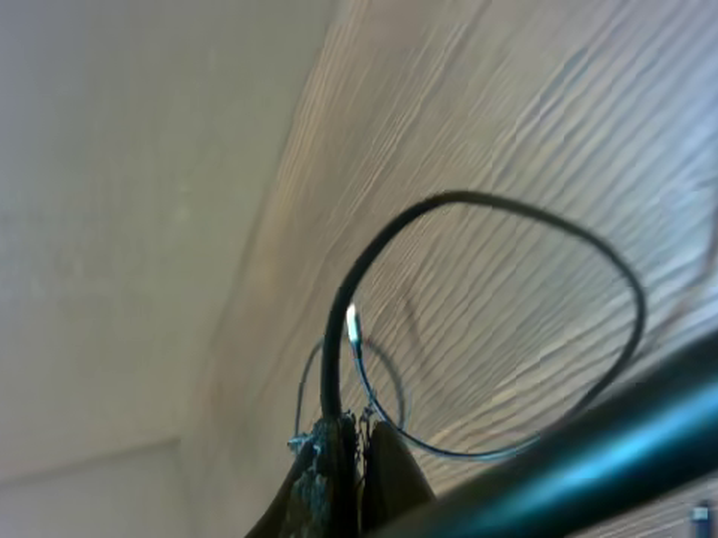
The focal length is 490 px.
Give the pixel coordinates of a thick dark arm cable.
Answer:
(672, 404)

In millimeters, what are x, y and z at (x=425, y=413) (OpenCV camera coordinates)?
(58, 126, 424)

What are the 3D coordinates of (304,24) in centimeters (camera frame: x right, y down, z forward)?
(-5.3, -23.8, 47.1)

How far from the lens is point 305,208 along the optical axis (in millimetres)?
559

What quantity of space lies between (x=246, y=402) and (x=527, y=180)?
0.624 m

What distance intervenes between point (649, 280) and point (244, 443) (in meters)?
0.722

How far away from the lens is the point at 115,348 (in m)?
0.803

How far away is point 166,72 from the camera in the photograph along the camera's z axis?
457 mm

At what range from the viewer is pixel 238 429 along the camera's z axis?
0.842 m

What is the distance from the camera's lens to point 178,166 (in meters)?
0.553

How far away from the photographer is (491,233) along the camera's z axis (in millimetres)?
342

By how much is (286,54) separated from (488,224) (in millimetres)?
288

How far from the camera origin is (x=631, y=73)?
25.3 cm

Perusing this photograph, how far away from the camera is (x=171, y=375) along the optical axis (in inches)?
37.89

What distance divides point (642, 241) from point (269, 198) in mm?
467

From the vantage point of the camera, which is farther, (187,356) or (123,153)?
(187,356)

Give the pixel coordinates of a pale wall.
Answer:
(45, 224)

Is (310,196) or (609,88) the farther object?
(310,196)

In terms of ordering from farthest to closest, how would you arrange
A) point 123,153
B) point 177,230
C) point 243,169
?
point 177,230
point 243,169
point 123,153
